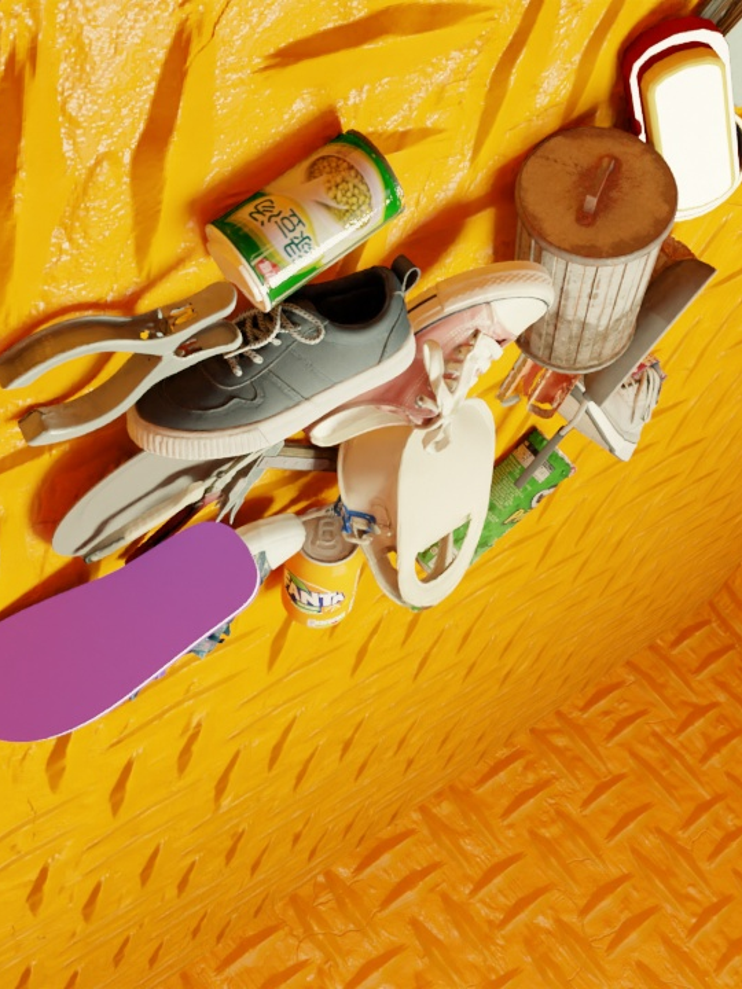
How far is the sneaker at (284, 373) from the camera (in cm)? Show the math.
Edge pixels: (129, 434), (418, 272)
Real size parallel to the image plane ≈ 23.9 cm
Size in the image = sqrt((418 - 129)^2 + (434 - 272)^2) = 331 px
Focal length ≈ 1260 px
Distance = focal length * real size / size in the image = 1260 * 23.9 / 331 = 91.0 cm
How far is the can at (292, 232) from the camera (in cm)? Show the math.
Edge pixels: (224, 277), (388, 165)
Real size parallel to the image plane ≈ 13.1 cm
Size in the image = sqrt((388 - 224)^2 + (277 - 165)^2) = 199 px
Distance = focal length * real size / size in the image = 1260 * 13.1 / 199 = 82.9 cm
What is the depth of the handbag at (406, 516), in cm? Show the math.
Edge pixels: (415, 428), (415, 609)
Real size parallel to the image plane ≈ 17.3 cm
Size in the image = 609 - 428 = 181 px
Distance = focal length * real size / size in the image = 1260 * 17.3 / 181 = 120.4 cm
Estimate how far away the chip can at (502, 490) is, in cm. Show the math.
Edge pixels: (549, 438), (417, 569)
Real size parallel to the image plane ≈ 22.9 cm
Size in the image = sqrt((549 - 417)^2 + (569 - 438)^2) = 186 px
Distance = focal length * real size / size in the image = 1260 * 22.9 / 186 = 155.1 cm
